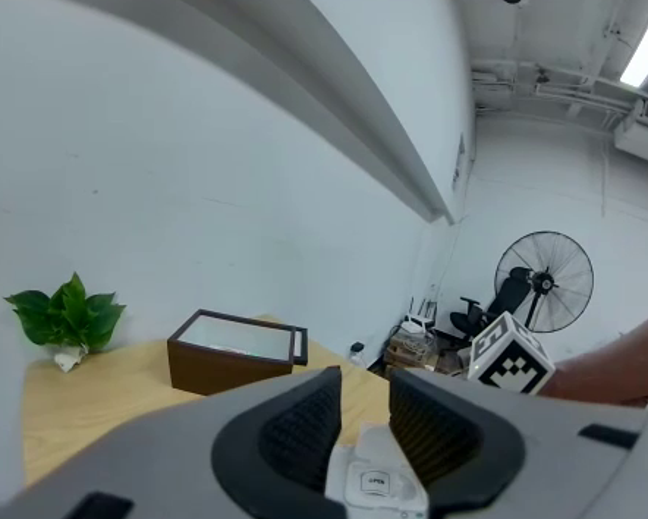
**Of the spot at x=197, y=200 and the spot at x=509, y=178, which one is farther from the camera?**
the spot at x=509, y=178

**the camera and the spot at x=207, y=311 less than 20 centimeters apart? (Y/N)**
N

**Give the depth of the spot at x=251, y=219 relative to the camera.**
56.8 centimeters

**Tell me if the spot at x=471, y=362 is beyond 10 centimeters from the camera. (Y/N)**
Y

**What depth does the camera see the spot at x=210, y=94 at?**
39.0 centimeters

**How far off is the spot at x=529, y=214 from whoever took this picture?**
183.6 centimeters

